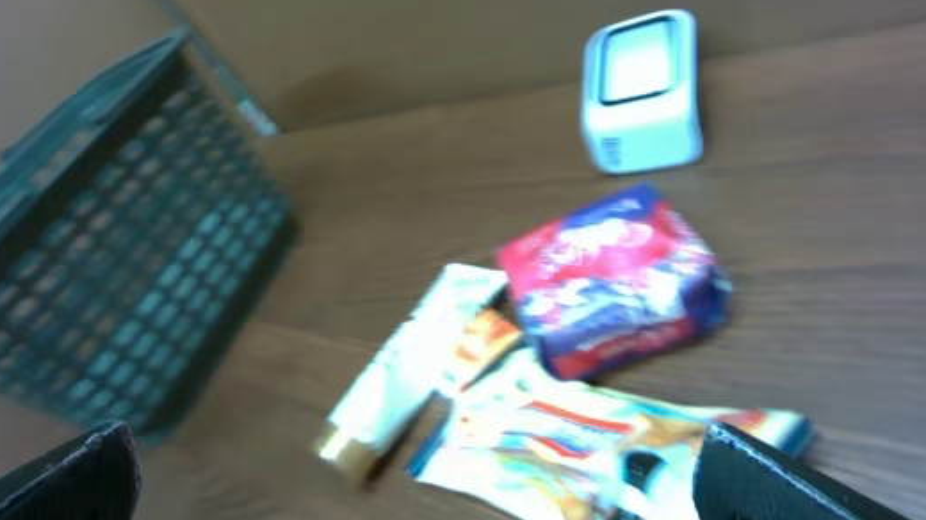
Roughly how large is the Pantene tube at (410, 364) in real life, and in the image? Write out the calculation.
Real span ≈ 20.5 cm
Endpoints: (333, 465), (484, 269)
Span in the image = √((484 - 333)² + (465 - 269)²) = 247 px
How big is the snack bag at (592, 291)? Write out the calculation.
Real span ≈ 12.8 cm
Endpoints: (521, 321), (705, 245)
Span in the image = √((705 - 521)² + (321 - 245)²) = 199 px
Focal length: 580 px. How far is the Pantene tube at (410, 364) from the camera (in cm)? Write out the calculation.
Depth = focal length × real span / span in the image = 580 × 20.5 / 247 = 48.1 cm
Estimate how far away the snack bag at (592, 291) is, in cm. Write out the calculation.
Depth = focal length × real span / span in the image = 580 × 12.8 / 199 = 37.3 cm
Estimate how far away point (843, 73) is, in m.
0.48
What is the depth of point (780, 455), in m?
0.08
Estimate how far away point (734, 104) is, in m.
0.52
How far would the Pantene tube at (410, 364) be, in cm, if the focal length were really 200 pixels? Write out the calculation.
Depth = focal length × real span / span in the image = 200 × 20.5 / 247 = 16.6 cm
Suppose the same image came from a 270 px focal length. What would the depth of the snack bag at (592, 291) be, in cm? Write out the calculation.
Depth = focal length × real span / span in the image = 270 × 12.8 / 199 = 17.4 cm
